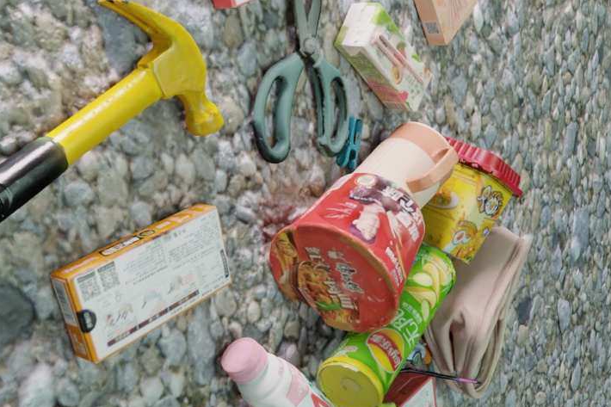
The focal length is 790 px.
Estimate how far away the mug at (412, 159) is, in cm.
84.4
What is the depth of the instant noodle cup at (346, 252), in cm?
78.2
